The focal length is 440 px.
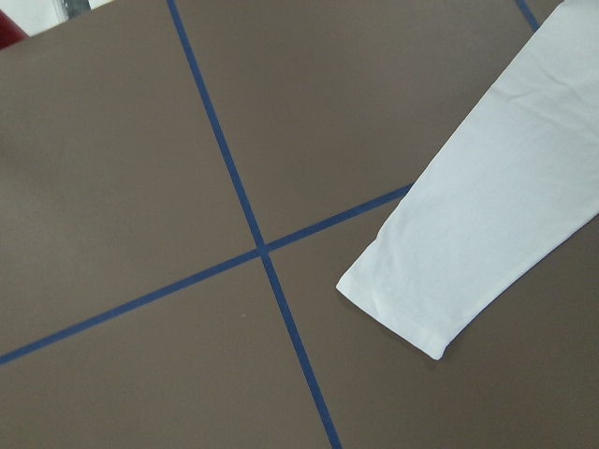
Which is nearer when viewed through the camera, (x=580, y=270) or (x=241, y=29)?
(x=580, y=270)

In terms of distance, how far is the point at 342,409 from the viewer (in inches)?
17.93

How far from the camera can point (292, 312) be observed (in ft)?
1.58

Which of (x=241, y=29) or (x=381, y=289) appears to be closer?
(x=381, y=289)

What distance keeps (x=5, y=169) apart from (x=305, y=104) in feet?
1.29

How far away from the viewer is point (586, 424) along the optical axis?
16.85 inches

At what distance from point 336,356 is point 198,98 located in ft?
1.16

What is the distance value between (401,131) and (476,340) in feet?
0.81

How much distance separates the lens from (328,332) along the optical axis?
0.47m

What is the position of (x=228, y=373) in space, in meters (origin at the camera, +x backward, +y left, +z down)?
(-0.474, 0.077, 0.160)

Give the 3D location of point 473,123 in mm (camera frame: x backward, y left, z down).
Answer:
(-506, -201, -120)

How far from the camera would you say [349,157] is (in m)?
0.51

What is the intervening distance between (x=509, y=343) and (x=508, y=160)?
0.662ft

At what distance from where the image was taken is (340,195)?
0.50 m

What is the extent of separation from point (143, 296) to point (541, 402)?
439 mm

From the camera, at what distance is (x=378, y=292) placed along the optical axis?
0.48 m

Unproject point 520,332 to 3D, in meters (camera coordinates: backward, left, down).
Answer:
(-0.453, -0.230, 0.110)

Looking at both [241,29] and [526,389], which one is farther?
[241,29]

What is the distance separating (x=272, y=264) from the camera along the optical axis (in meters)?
0.49

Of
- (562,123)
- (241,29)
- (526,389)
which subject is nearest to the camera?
(526,389)

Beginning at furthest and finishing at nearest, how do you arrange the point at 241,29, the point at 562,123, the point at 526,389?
the point at 241,29 → the point at 562,123 → the point at 526,389

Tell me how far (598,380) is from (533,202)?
0.628 ft

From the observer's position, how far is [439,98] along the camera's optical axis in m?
0.52
